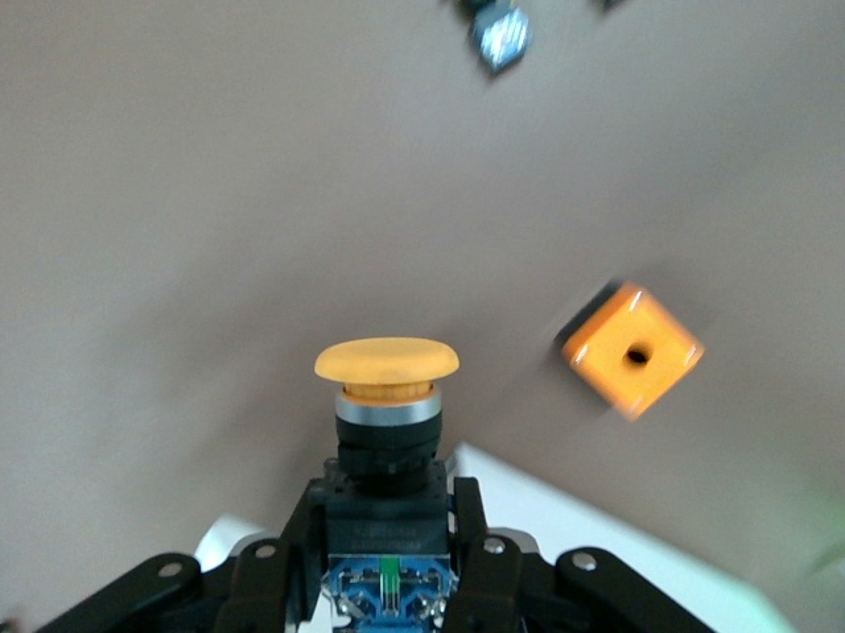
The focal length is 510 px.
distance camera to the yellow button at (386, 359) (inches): 6
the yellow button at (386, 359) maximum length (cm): 4
